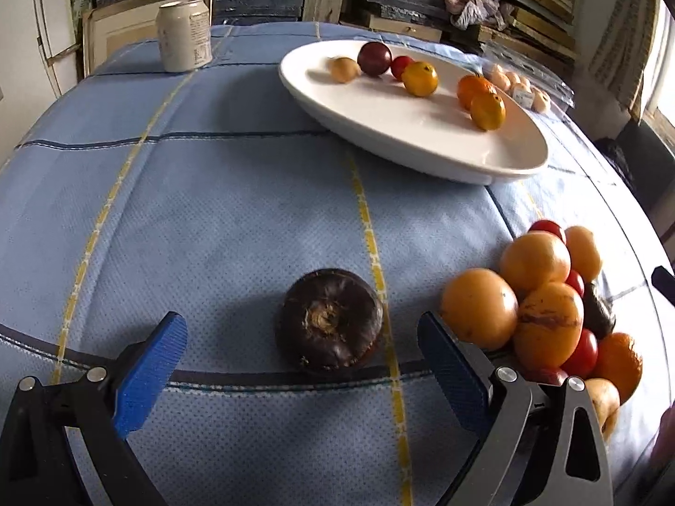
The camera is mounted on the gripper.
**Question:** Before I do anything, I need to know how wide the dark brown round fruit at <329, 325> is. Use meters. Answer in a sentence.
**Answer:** The real-world width of the dark brown round fruit at <329, 325> is close to 0.037 m.

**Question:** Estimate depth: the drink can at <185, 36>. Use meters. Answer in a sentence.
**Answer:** The range from the camera to the drink can at <185, 36> is 0.248 m.

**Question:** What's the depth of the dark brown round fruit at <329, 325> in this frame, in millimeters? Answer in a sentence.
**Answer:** From the viewpoint of this photo, the dark brown round fruit at <329, 325> is 100 mm away.

